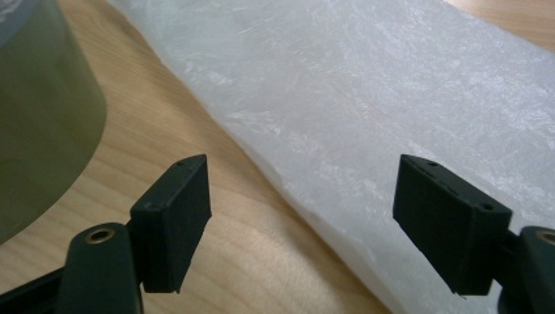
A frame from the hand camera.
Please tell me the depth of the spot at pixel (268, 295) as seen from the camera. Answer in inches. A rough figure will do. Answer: It's roughly 5 inches from the lens.
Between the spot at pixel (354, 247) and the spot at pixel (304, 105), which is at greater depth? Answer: That's the spot at pixel (304, 105).
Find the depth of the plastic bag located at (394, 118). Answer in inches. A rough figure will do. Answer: Estimated at 7 inches.
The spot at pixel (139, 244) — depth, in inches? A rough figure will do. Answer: Approximately 3 inches.
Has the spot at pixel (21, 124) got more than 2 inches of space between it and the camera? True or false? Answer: true
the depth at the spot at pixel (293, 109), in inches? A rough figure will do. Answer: Depth: 7 inches.
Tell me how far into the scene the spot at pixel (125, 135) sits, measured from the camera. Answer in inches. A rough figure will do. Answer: Roughly 7 inches.
